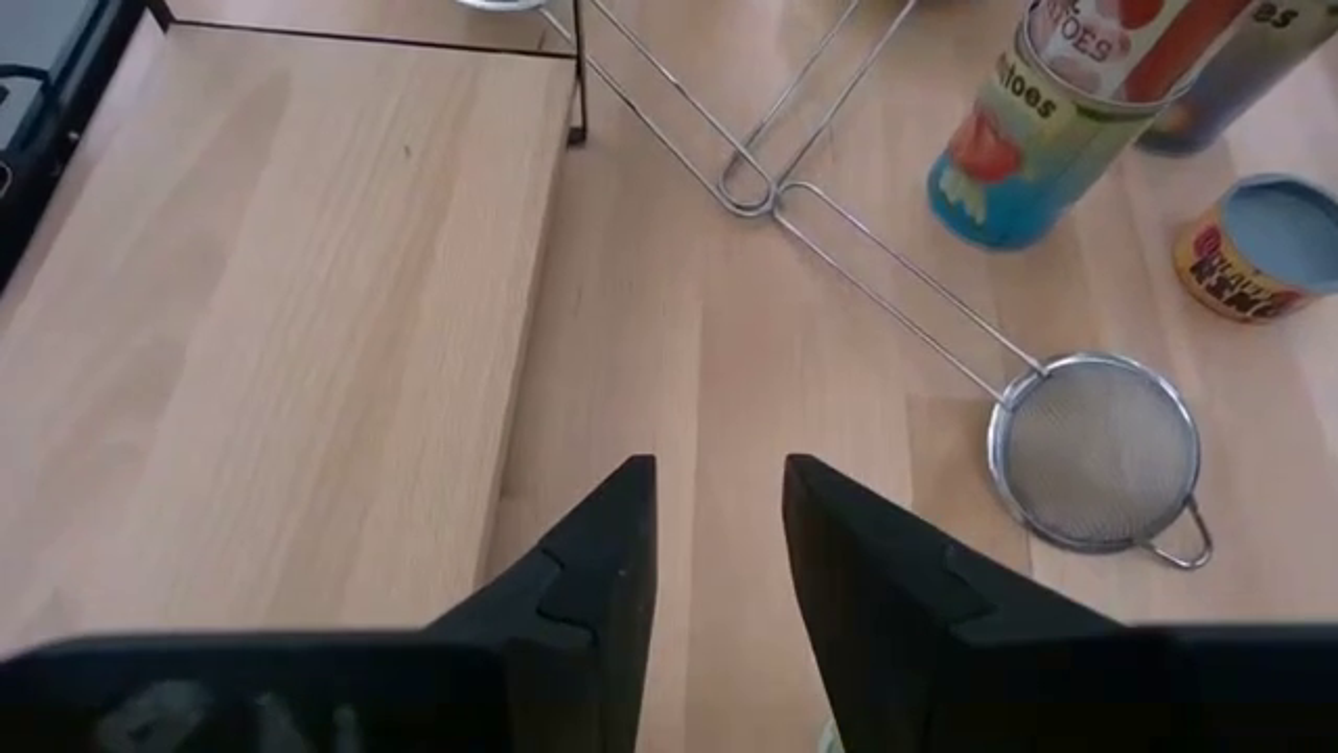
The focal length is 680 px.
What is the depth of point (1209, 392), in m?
0.311
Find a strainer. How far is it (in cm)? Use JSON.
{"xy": [1094, 431], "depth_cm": 27.2}
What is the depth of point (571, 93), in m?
0.314
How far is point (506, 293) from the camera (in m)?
0.272
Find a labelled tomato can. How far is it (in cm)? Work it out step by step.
Pixel: (1037, 139)
Edge pixels: (970, 112), (1090, 185)
Apparent size = √((1090 - 970)² + (185 - 112)²) = 140 px
Real size ≈ 6.0 cm
Distance from the camera = focal length × real size / apparent size = 680 × 6.0 / 140 = 29.1 cm
